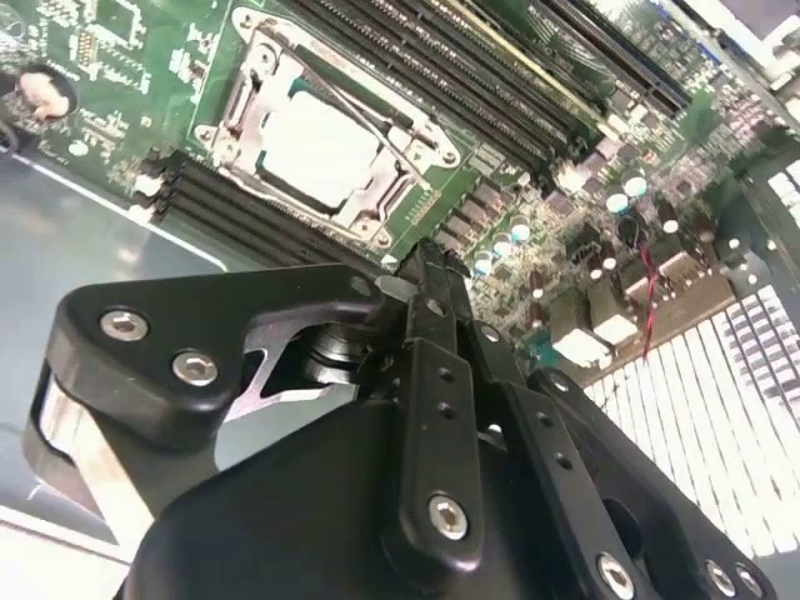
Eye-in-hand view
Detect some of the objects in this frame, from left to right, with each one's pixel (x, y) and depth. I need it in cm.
- green motherboard: [146, 76], 20.5 cm
- black memory slot: [270, 235], 25.4 cm
- black memory slot: [331, 24], 17.6 cm
- black memory slot: [415, 51], 17.8 cm
- black memory slot: [483, 69], 17.8 cm
- black memory slot: [579, 18], 15.6 cm
- red black wire: [653, 275], 19.9 cm

